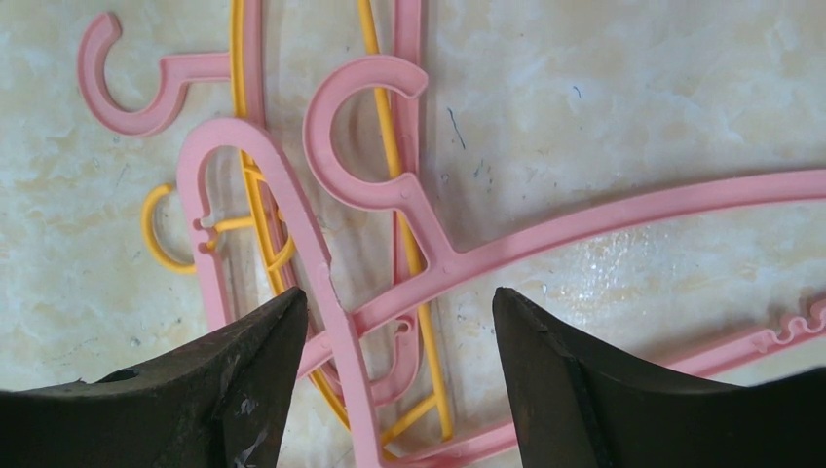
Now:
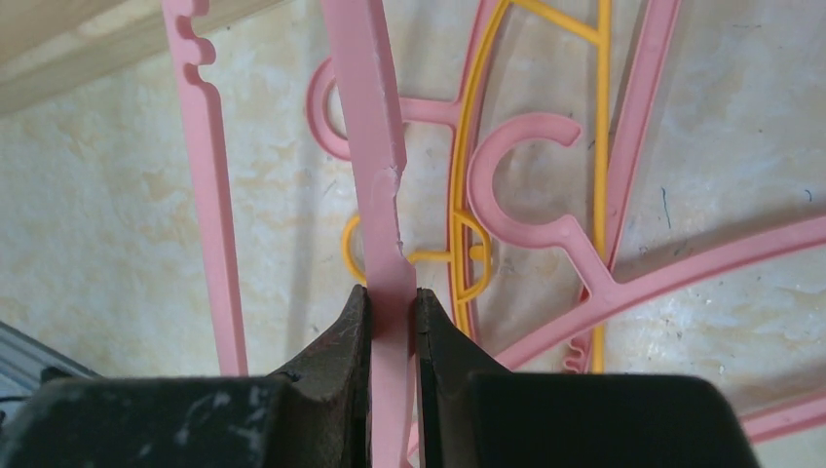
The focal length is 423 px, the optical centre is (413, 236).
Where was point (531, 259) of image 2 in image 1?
[341, 212]
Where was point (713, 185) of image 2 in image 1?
[494, 97]
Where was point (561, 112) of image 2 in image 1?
[338, 48]
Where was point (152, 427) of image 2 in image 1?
on the gripper
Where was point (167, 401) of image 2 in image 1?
on the gripper
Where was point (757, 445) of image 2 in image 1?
hidden
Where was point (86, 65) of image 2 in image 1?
out of view
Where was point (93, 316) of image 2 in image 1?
out of view
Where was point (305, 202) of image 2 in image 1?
[99, 195]
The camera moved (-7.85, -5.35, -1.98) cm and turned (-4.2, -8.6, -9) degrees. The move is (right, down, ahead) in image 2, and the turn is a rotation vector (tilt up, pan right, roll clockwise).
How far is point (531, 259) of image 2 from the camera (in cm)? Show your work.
Same point in image 1: (341, 212)
Lens distortion: small
Corrected for the turn = (341, 212) rotated by (4.2, 8.6, 9) degrees = (412, 175)
Parallax in x = 412 - 531 = -119 px
Pixels from centre = 412 - 413 = -1 px
Depth = (focal length * move right - pixels from centre * move ahead) / parallax = (423 * (-7.85) - (-1) * (-1.98)) / (-119) = (-3320.55 - 1.98) / (-119) = -3322.53 / (-119) = 27.9 cm
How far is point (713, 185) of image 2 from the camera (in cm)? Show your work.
Same point in image 1: (494, 97)
Lens distortion: small
Corrected for the turn = (494, 97) rotated by (4.2, 8.6, 9) degrees = (591, 75)
Parallax in x = 591 - 713 = -122 px
Pixels from centre = 591 - 413 = 178 px
Depth = (focal length * move right - pixels from centre * move ahead) / parallax = (423 * (-7.85) - 178 * (-1.98)) / (-122) = (-3320.55 - (-352.44)) / (-122) = -2968.11 / (-122) = 24.3 cm
